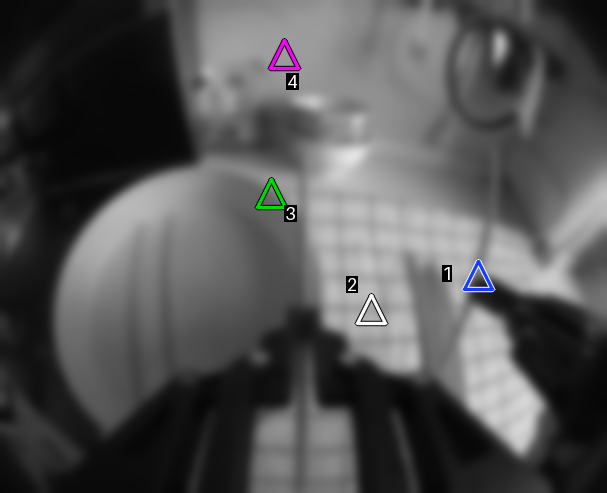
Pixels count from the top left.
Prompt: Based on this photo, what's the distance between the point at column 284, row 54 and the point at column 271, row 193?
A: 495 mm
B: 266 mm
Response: B

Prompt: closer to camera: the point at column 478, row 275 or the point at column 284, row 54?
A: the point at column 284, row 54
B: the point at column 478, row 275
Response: B

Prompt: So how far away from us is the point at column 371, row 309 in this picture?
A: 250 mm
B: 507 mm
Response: A

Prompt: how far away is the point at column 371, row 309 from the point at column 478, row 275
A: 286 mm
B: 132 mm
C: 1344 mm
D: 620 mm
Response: B

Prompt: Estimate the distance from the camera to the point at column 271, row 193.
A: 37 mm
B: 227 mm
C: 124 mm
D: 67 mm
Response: B

